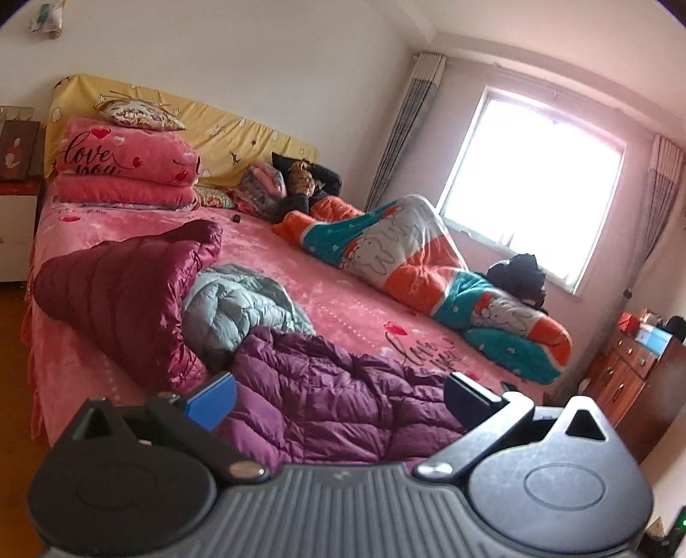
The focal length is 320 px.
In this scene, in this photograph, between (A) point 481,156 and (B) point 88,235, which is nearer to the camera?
(B) point 88,235

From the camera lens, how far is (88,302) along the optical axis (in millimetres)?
322

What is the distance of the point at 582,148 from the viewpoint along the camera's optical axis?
67.52 inches

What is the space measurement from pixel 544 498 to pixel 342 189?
8.515 ft

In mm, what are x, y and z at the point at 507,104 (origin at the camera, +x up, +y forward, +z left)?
(1601, 2004, -1345)

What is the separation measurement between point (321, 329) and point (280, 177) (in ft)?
4.132

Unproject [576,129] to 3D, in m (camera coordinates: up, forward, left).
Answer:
(1.319, 1.717, -1.801)

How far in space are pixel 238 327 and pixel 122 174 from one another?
931 millimetres

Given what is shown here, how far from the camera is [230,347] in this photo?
17.07 inches

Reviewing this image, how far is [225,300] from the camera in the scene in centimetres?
46.4

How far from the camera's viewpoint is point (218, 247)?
0.542m

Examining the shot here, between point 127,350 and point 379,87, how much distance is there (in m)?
2.686

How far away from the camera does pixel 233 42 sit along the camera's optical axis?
1.284 meters

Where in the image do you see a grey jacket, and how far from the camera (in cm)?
(240, 305), 47.2 cm

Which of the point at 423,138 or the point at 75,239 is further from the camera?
the point at 423,138

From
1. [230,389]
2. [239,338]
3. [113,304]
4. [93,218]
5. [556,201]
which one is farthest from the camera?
[556,201]

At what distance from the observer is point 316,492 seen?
0.174 ft

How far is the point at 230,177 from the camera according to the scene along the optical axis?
1708mm

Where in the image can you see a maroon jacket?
(124, 296)
